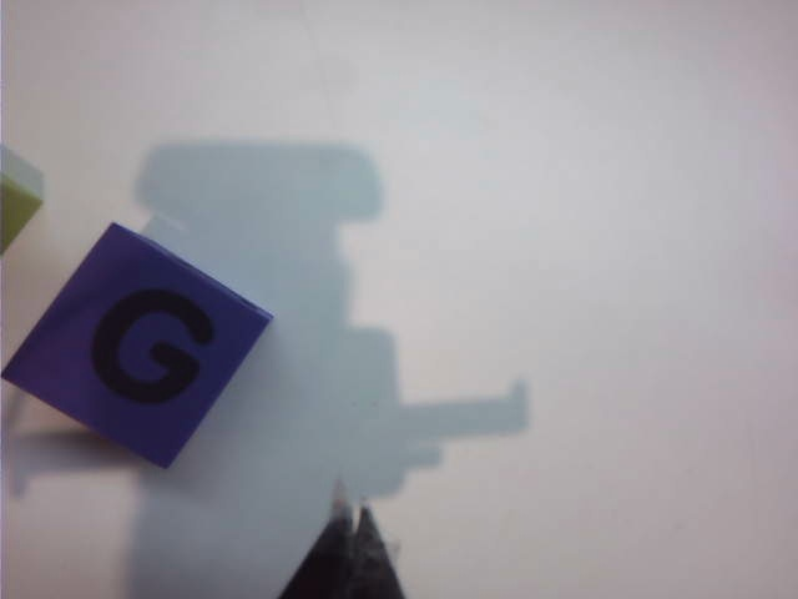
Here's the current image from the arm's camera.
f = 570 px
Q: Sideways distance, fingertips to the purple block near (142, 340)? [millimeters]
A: 66 mm left, approximately.
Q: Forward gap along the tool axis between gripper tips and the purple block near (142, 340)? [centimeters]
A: 6.5 cm forward.
